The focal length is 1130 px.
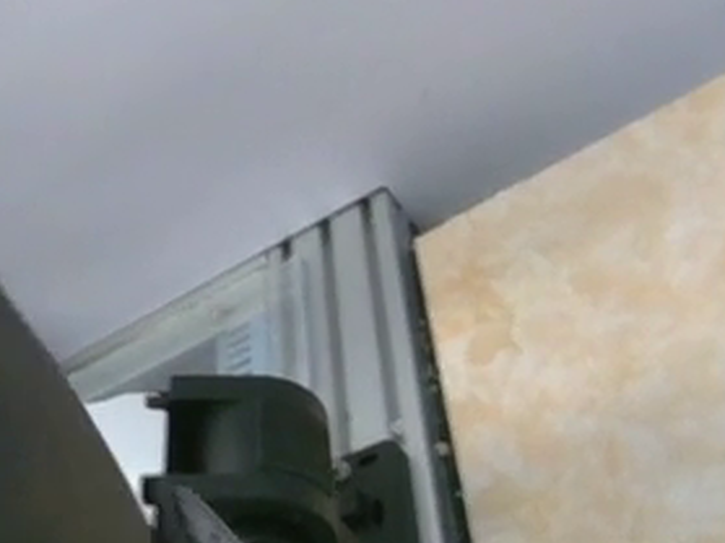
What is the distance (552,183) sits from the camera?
2.194 ft

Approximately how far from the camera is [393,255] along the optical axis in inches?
27.60

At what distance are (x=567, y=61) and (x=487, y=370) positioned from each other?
0.683ft

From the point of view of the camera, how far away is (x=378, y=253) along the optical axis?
709 millimetres

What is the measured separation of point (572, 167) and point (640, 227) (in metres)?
0.07

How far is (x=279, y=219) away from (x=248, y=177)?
0.04 meters

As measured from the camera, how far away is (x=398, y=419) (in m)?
0.60

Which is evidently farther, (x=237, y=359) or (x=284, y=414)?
(x=237, y=359)

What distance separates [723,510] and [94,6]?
419 mm

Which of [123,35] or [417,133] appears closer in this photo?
[123,35]

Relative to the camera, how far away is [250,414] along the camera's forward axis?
44.9cm

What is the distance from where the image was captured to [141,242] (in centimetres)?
76.2

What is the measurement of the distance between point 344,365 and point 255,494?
237mm

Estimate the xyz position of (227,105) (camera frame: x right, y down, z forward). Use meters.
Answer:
(-0.084, -0.102, 0.703)

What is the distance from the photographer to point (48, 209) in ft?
2.42

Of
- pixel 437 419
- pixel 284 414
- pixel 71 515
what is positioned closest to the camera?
pixel 71 515

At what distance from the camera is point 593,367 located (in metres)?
0.56

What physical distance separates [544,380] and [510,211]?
128 millimetres

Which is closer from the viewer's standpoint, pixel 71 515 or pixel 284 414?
pixel 71 515

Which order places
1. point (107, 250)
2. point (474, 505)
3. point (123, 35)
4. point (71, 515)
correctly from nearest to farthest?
point (71, 515) → point (474, 505) → point (123, 35) → point (107, 250)

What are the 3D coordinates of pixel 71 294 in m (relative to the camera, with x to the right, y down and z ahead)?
(-0.206, 0.016, 0.785)

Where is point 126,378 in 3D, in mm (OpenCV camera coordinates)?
(-162, 73, 765)

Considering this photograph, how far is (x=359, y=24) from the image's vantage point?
0.68 m
